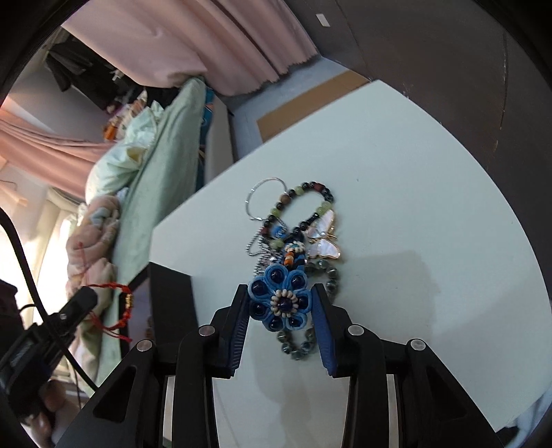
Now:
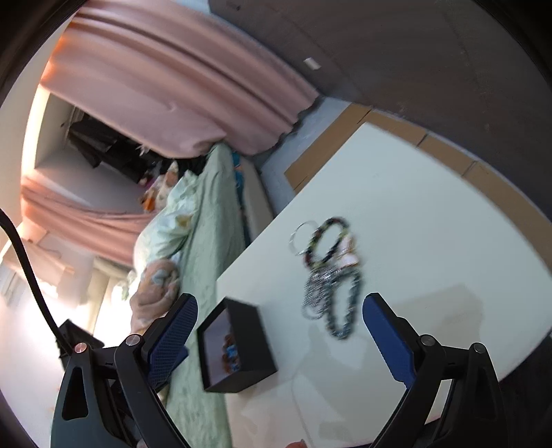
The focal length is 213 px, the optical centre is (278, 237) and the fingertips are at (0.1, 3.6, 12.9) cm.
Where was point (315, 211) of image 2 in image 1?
[284, 168]
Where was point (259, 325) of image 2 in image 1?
[191, 301]
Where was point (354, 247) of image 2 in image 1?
[336, 232]
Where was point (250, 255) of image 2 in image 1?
[197, 206]
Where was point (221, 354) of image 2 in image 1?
[145, 328]
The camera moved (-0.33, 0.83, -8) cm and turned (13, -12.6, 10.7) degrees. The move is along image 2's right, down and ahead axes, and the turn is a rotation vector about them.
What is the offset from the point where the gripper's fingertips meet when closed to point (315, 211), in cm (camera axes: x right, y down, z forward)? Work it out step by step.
Same point in image 1: (284, 168)
Lens distortion: small
Corrected for the turn = (284, 168) rotated by (-13, 12.6, -10.7) degrees = (322, 213)
Parallax in x = 322 − 315 = 7 px, too small to triangulate
Depth ≈ 30.4 cm
Right of the camera = (x − centre x) × depth / focal length = (315 − 278) × 30.4 / 213 = 5.3 cm
Down from the camera = (y − centre y) × depth / focal length = (211 − 237) × 30.4 / 213 = -3.7 cm
From the fingertips = (right, down, depth) − fingertips = (5.3, -3.7, 30.4) − (0.1, 3.6, 12.9) = (5.2, -7.3, 17.5) cm
Is that point where the fingertips would close? no
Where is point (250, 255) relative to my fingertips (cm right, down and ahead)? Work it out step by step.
Same point in image 1: (197, 206)
Lens distortion: small
Corrected for the turn = (197, 206) rotated by (-13, 12.6, -10.7) degrees = (248, 265)
Parallax in y = 265 − 255 = 10 px
Pixels from centre = 265 − 237 = 28 px
Depth = (focal length × move down − pixels from centre × move ahead) / parallax = (213 × 0.83 − 28 × (-8)) / 10 = (176.79 − (-224)) / 10 = 400.79 / 10 = 40.1 cm
Right of the camera = (x − centre x) × depth / focal length = (250 − 278) × 40.1 / 213 = -5.3 cm
Down from the camera = (y − centre y) × depth / focal length = (255 − 237) × 40.1 / 213 = 3.4 cm
From the fingertips = (right, down, depth) − fingertips = (-5.3, 3.4, 40.1) − (0.1, 3.6, 12.9) = (-5.4, -0.2, 27.2) cm
Is that point where the fingertips would close? no
